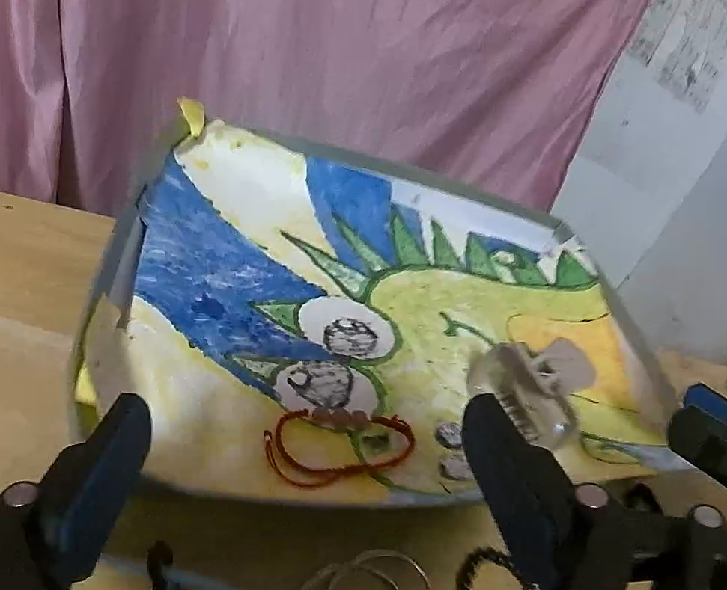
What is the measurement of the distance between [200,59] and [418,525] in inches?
28.65

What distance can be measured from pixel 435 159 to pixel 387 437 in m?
0.675

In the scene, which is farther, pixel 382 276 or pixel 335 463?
pixel 382 276

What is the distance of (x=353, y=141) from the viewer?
30.23 inches

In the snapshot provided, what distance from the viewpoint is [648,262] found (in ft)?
3.613

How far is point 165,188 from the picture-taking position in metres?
0.250

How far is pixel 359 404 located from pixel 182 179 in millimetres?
174

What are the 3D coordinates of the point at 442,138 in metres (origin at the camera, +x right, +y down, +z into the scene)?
(0.143, -0.269, 0.761)

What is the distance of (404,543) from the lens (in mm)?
174

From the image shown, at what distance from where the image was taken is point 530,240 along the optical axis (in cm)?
39.2

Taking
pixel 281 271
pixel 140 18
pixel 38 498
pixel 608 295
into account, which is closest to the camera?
pixel 38 498

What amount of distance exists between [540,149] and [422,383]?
0.704 meters

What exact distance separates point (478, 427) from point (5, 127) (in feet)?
2.156

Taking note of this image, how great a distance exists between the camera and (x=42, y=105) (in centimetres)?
49.2

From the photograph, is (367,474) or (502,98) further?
(502,98)

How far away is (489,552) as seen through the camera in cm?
18.2

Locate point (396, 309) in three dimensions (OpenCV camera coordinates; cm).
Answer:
(2.0, 0.8, 27.3)

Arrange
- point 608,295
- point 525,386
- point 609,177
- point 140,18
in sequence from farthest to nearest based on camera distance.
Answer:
point 609,177 → point 140,18 → point 608,295 → point 525,386

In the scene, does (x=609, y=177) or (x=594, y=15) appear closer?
(x=594, y=15)

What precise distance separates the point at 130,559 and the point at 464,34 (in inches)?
29.31

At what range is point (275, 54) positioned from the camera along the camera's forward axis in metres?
0.651

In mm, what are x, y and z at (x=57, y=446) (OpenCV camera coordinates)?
(-115, 60, 141)

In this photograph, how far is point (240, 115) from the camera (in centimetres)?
72.4
